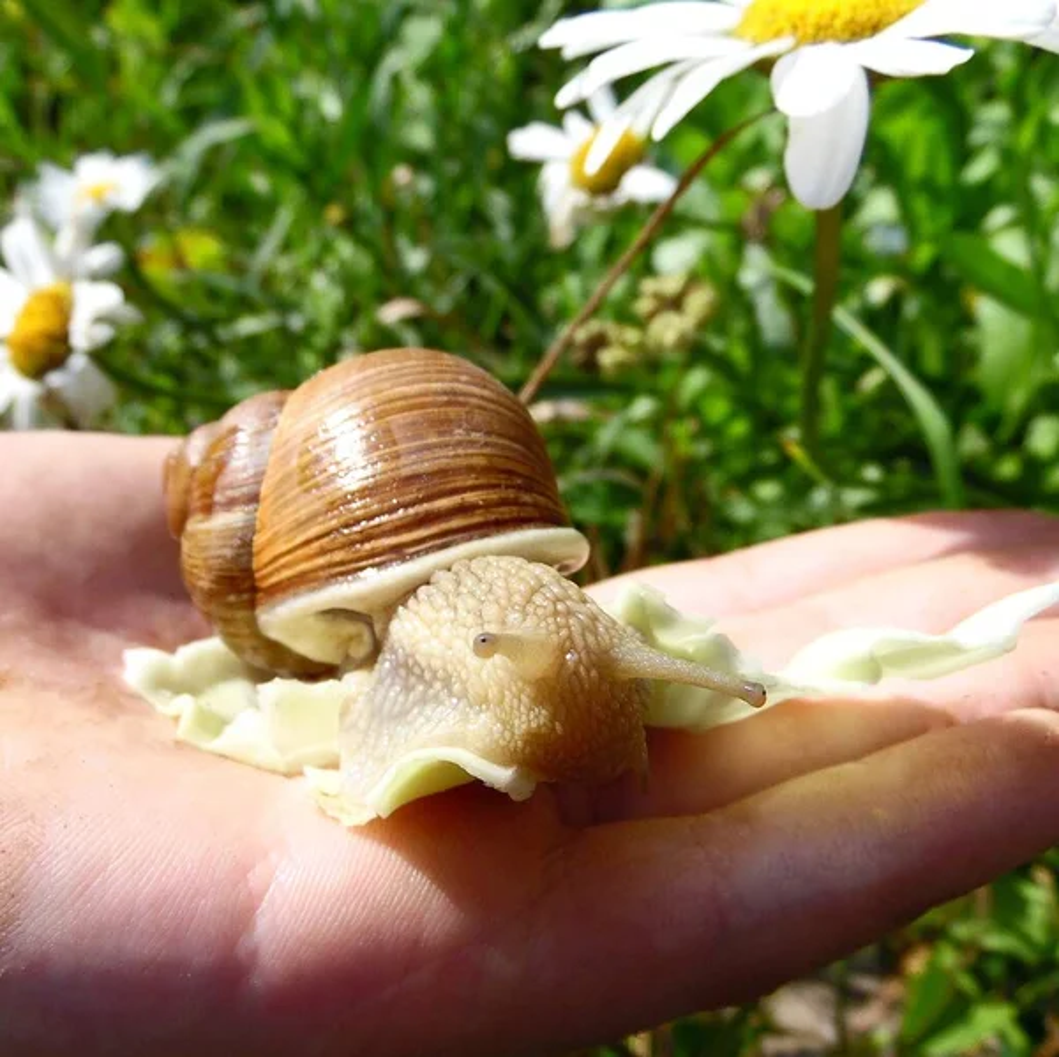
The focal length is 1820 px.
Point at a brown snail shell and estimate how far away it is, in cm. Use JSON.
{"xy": [357, 502], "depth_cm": 18.8}
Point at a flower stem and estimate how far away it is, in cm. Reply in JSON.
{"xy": [625, 262], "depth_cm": 20.7}
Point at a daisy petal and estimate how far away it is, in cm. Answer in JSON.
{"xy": [653, 57], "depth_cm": 19.7}
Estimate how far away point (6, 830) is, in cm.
16.7
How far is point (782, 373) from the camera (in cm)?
24.9
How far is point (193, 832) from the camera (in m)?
0.172
